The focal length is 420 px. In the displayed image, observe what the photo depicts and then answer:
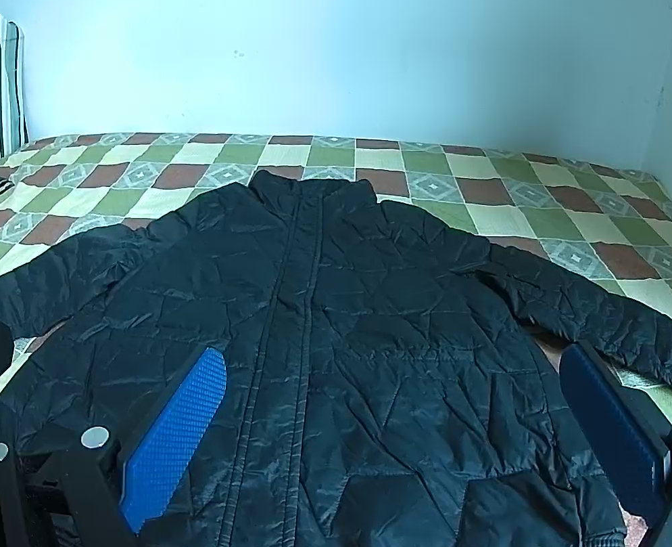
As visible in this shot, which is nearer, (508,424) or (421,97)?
(508,424)

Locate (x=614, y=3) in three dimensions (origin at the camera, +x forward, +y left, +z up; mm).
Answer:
(666, -650, 639)

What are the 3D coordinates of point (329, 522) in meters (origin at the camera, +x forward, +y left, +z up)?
(0.251, 0.010, -0.173)

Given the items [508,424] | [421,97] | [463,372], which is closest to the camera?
[508,424]

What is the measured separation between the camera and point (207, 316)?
0.42 m

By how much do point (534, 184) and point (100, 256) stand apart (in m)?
0.79

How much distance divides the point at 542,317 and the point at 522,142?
0.65m

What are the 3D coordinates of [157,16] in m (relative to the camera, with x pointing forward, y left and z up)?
(0.813, 0.467, 0.608)

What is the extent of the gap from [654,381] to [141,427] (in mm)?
488

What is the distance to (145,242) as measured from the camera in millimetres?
533

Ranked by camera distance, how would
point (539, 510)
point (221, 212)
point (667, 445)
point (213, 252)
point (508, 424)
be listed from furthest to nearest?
point (221, 212) > point (213, 252) > point (508, 424) > point (539, 510) > point (667, 445)

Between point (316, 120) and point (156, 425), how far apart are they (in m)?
0.94

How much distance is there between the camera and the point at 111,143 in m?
0.92

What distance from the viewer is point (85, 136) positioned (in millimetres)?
979

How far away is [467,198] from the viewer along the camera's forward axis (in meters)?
0.71

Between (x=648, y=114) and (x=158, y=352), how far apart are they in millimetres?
1182

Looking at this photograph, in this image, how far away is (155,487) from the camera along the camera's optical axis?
0.07 m

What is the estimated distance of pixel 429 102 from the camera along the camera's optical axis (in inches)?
34.73

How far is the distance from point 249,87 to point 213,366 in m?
0.93

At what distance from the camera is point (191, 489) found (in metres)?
0.26

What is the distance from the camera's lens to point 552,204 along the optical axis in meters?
0.70

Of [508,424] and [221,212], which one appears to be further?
[221,212]

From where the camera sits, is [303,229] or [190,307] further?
[303,229]
